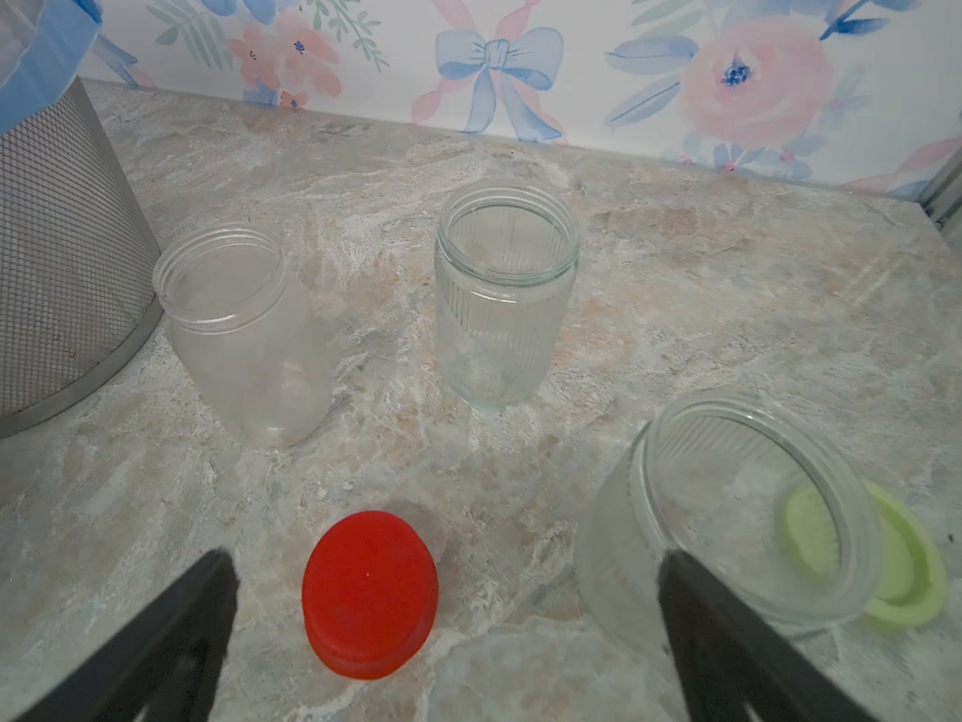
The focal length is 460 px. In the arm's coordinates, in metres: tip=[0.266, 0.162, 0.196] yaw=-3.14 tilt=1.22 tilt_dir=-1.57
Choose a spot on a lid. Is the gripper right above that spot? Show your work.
Lid: at (370, 603)
Spot straight below the gripper: (451, 693)
Gap right in the picture ≈ -0.041 m
Gap up in the picture ≈ 0.030 m
Picture right, in the arm's axes = (cos(yaw), sin(yaw)) = (cos(-3.14), sin(-3.14)) = (-1.000, -0.002)
Picture up, in the arm's axes = (-sin(yaw), cos(yaw)) = (0.002, -1.000)
Move = gap right × picture right + gap up × picture up = -0.041 × (-1.000, -0.002) + 0.030 × (0.002, -1.000) = (0.041, -0.030) m
Target = tip + move = (0.266, 0.162) + (0.041, -0.030) = (0.307, 0.132) m
Distance to move = √(0.041² + (-0.030)²) = 0.051 m
Lined up (within 0.02 m)? 0.051 ≥ 0.02, so no
